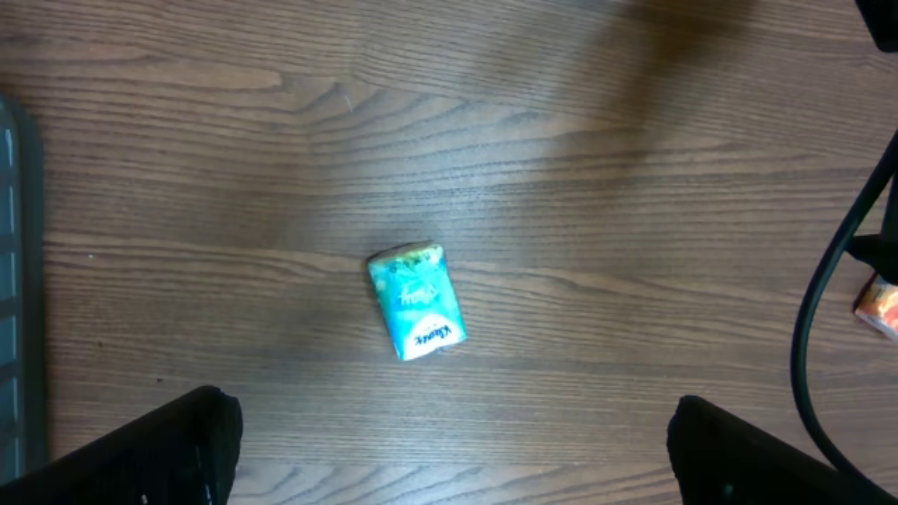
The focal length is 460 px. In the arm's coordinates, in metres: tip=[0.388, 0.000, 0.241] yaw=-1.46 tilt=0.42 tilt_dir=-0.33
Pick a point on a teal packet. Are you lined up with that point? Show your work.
Teal packet: at (410, 274)
Going straight down, the gripper lands at: (389, 280)
Offset right in the picture ≈ 0.014 m
Offset up in the picture ≈ 0.005 m
Picture right, in the arm's axes = (cos(yaw), sin(yaw)) = (cos(-1.46), sin(-1.46)) = (0.111, -0.994)
Picture up, in the arm's axes = (-sin(yaw), cos(yaw)) = (0.994, 0.111)
Move = offset right · picture right + offset up · picture up = 0.014 · (0.111, -0.994) + 0.005 · (0.994, 0.111) = (0.007, -0.013) m
Goal = tip + move = (0.388, 0.000) + (0.007, -0.013) = (0.395, -0.013) m
Length of the move = √(0.007² + (-0.013)²) = 0.015 m
Lined up (within 0.02 m)? 0.015 < 0.02, so yes
